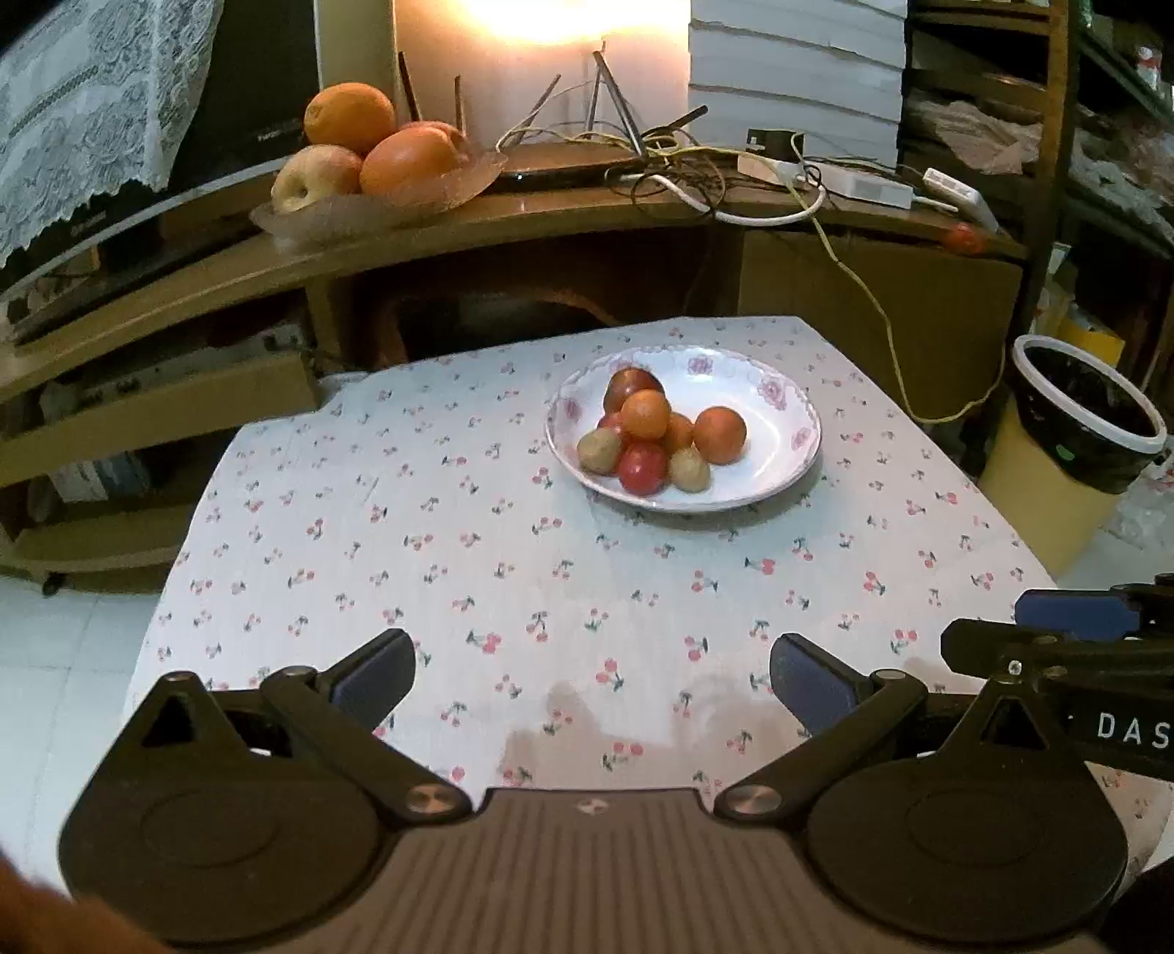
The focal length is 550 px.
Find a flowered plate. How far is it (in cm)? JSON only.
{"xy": [698, 379], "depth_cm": 40.7}
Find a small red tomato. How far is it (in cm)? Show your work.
Pixel: (642, 468)
Endpoints: (634, 494), (649, 441)
Size in the image = sqrt((649 - 634)**2 + (494 - 441)**2) = 55 px
Real size ~ 3.3 cm
Distance from the camera = focal length * real size / size in the image = 550 * 3.3 / 55 = 33.0 cm
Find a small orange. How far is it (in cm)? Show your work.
Pixel: (646, 412)
Endpoints: (621, 408), (669, 420)
Size in the image = sqrt((669 - 621)**2 + (420 - 408)**2) = 49 px
Real size ~ 2.9 cm
Distance from the camera = focal length * real size / size in the image = 550 * 2.9 / 49 = 32.6 cm
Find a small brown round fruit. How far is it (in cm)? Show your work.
Pixel: (719, 428)
Endpoints: (713, 463), (724, 407)
Size in the image = sqrt((724 - 713)**2 + (463 - 407)**2) = 57 px
Real size ~ 3.6 cm
Distance from the camera = focal length * real size / size in the image = 550 * 3.6 / 57 = 34.7 cm
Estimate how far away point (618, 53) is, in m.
0.590
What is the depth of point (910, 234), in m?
0.487
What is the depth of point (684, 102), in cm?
63.1
